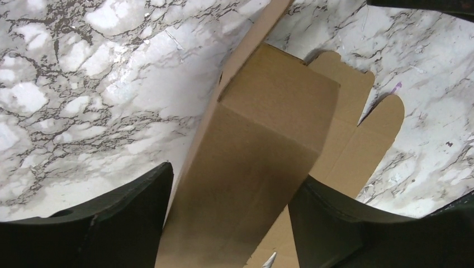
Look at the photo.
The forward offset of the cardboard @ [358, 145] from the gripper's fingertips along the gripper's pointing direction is 6.5 centimeters.
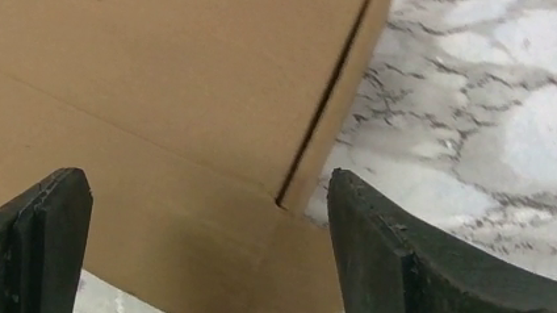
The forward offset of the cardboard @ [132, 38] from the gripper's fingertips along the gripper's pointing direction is 7.2 centimeters.
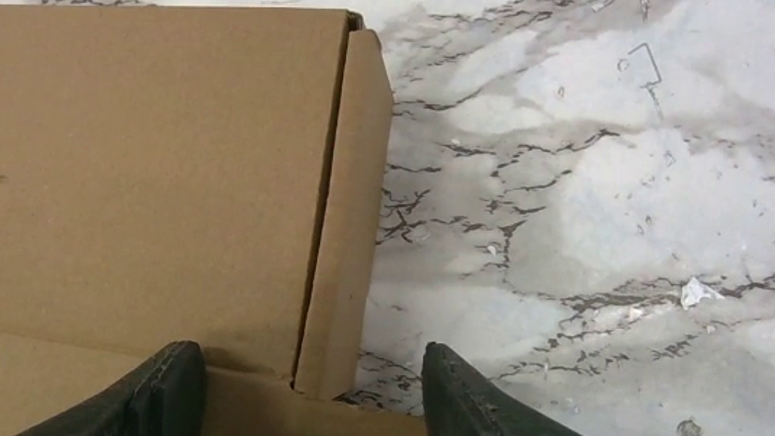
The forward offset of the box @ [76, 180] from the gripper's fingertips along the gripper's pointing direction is 4.4 centimeters.
